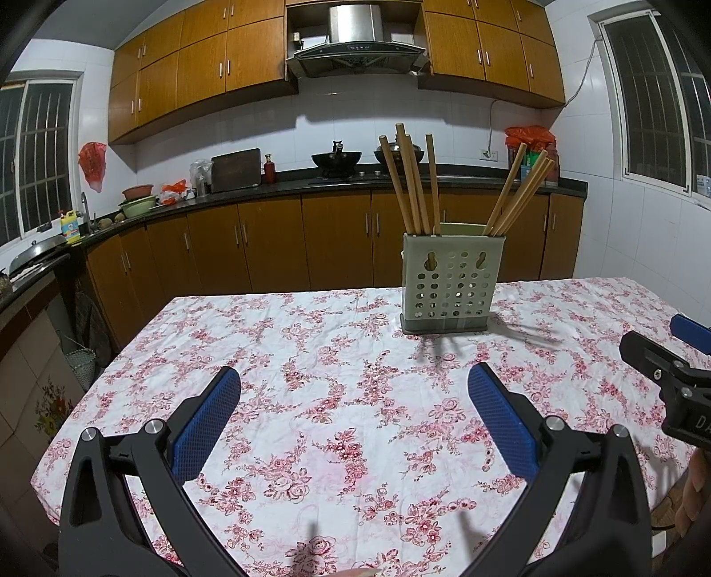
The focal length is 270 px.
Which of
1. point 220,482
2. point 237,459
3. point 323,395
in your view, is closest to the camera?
point 220,482

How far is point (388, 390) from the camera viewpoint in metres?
0.28

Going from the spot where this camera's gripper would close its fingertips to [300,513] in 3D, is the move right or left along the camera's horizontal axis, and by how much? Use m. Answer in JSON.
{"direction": "left", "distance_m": 0.042}

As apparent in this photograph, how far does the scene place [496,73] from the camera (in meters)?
1.22

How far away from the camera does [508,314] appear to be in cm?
40.7

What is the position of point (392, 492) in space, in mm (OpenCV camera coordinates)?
(30, 164, 173)

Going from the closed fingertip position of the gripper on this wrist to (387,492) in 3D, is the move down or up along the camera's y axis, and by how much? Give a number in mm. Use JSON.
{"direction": "down", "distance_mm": 128}

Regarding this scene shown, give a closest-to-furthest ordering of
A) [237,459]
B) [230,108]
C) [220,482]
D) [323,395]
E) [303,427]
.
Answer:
[220,482], [237,459], [303,427], [323,395], [230,108]

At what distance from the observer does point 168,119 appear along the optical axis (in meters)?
1.42

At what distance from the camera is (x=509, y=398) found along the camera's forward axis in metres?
0.08

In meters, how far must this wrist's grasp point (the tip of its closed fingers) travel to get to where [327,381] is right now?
0.19

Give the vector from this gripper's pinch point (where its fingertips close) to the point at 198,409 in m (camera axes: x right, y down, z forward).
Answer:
(-0.053, 0.007, -0.054)

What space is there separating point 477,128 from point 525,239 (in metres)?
0.96

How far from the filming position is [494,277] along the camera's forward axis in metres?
0.34

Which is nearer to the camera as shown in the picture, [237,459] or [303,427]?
[237,459]

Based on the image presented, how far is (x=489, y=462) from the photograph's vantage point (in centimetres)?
18.4

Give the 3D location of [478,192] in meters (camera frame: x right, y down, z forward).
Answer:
(0.714, -0.555, 1.403)

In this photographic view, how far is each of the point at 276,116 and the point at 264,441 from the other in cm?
210.9

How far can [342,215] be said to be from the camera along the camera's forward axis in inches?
57.77

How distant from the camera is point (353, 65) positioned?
137.9 cm

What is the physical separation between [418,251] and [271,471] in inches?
11.17

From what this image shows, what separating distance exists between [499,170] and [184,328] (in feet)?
7.48

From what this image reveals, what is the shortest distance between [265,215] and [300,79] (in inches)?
45.36

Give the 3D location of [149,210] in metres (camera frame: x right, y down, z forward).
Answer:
(-1.604, -0.613, 1.642)

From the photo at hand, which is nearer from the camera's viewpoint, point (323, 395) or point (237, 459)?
point (237, 459)

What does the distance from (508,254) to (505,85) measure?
1.20m

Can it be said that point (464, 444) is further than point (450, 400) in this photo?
No
